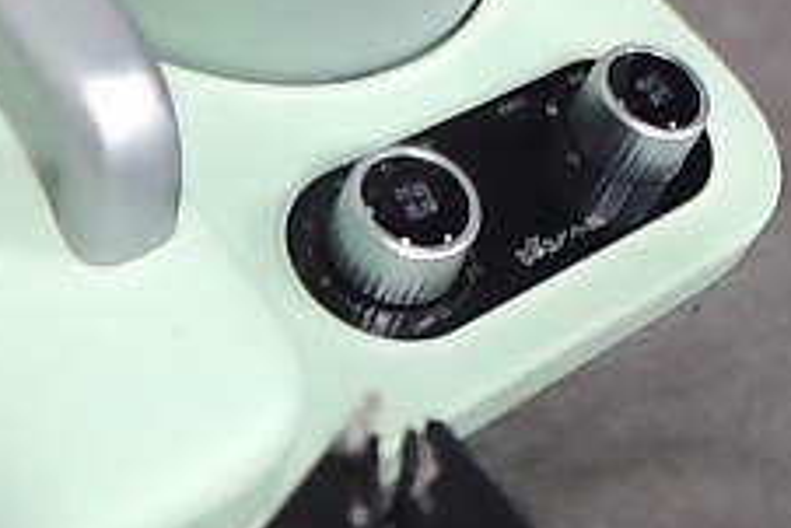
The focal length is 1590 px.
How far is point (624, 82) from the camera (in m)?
0.42
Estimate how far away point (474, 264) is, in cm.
38.1
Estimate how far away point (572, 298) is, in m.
0.39
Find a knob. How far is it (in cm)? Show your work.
Pixel: (404, 218)
Endpoints: (404, 148), (404, 305)
Apparent span = 305 - 148 = 157 px
Real span ≈ 3.7 cm
Depth = focal length · real span / apparent span = 1590 · 3.7 / 157 = 37.5 cm
